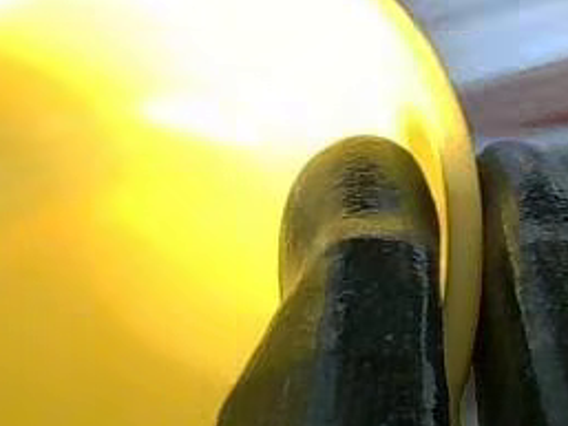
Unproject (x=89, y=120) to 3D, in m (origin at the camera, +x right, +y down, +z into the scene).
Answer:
(-0.031, -0.015, 0.145)

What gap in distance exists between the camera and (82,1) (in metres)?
0.14

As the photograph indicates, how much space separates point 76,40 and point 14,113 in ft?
0.05

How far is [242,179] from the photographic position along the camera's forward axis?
13.5 centimetres

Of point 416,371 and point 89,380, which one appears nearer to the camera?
point 416,371

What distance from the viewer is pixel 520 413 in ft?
0.21

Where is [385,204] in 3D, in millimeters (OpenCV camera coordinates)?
(9, -1, 80)

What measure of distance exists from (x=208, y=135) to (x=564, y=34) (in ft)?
1.21

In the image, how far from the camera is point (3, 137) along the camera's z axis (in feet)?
0.49

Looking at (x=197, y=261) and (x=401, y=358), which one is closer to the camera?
(x=401, y=358)

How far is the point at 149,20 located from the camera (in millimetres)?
135

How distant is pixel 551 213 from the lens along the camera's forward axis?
0.248ft

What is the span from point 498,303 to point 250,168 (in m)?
0.07

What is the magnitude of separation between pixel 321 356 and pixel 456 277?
0.02m

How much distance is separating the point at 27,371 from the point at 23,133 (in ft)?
0.12

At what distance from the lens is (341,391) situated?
0.203ft

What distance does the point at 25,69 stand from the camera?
0.474 feet

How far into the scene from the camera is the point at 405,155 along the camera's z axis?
89 millimetres

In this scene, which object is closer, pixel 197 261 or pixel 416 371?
pixel 416 371

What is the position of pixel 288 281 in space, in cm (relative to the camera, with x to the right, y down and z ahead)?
(0.0, 0.6, 8.3)
